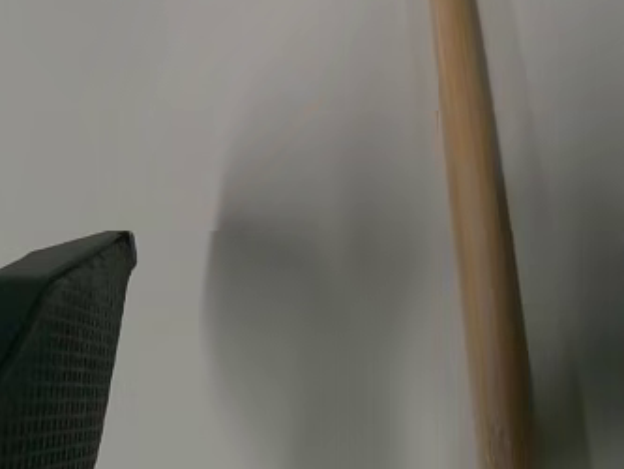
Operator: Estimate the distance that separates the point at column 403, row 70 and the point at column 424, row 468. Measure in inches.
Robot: 2.3 inches
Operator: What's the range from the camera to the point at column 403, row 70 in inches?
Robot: 4.6 inches
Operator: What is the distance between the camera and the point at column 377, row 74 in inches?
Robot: 4.6 inches
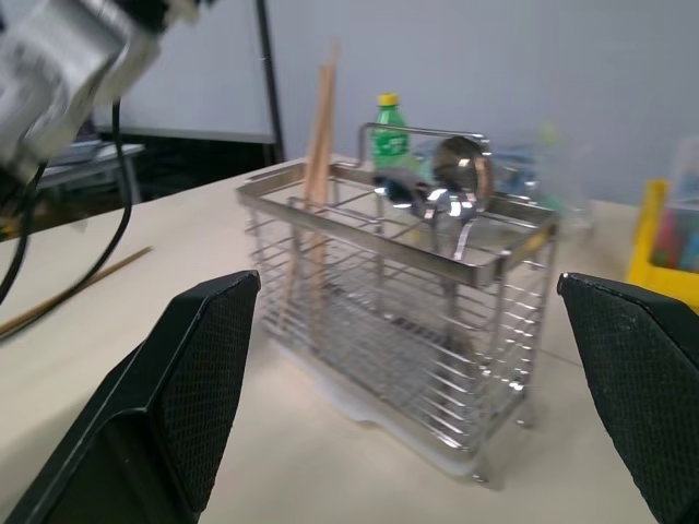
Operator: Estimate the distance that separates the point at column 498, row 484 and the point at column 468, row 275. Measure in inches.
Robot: 5.4 inches
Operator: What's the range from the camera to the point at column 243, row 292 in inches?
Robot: 3.6 inches
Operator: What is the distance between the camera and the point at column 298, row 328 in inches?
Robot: 13.1 inches
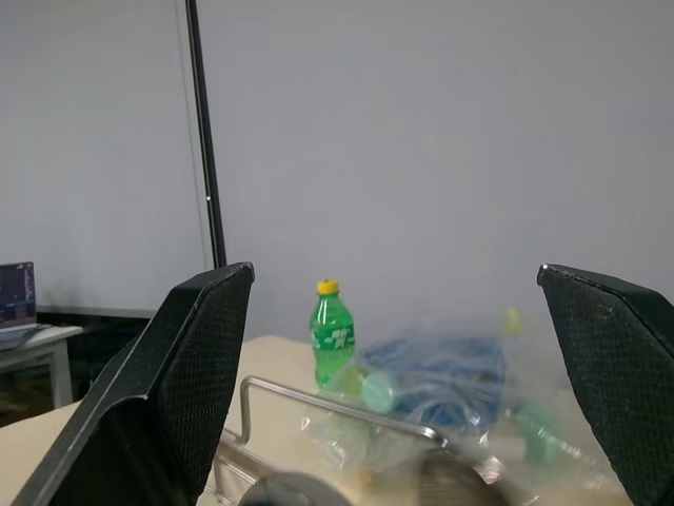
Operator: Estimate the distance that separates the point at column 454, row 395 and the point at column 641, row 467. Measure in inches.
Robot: 11.5 inches
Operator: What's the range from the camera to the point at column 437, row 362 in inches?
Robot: 15.6 inches
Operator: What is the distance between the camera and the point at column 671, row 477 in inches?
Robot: 2.5 inches
